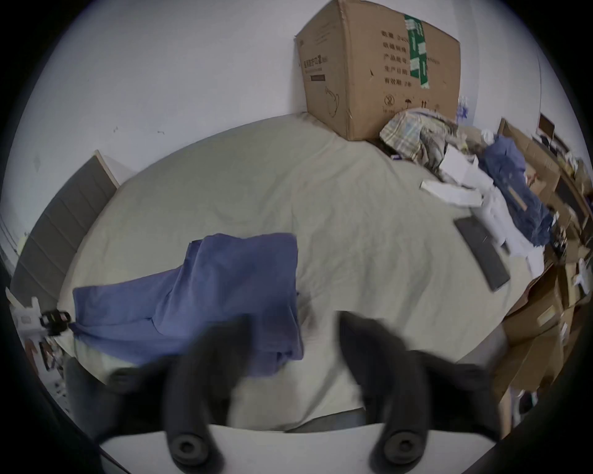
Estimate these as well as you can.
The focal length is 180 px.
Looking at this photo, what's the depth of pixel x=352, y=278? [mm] Measured from the camera, pixel x=352, y=278 is 220mm away.
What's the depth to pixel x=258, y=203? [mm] The camera is separated from pixel x=258, y=203 by 340mm.
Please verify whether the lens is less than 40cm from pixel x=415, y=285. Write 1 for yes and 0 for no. 1
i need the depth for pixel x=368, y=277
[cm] Seen from the camera, pixel x=368, y=277 lies at a depth of 21.7cm.
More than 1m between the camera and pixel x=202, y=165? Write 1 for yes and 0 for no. 0
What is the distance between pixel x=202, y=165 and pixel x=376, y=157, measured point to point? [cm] Between pixel x=202, y=165 and pixel x=376, y=157, the distance is 57.0cm.
